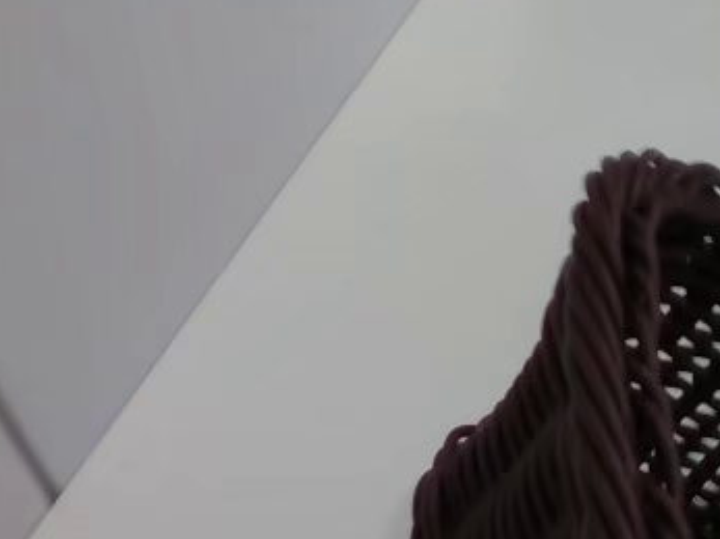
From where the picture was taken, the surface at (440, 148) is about 0.594m away.
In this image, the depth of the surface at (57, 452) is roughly 0.506m.
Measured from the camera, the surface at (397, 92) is 0.615m away.
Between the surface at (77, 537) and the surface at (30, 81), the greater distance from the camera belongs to the surface at (77, 537).
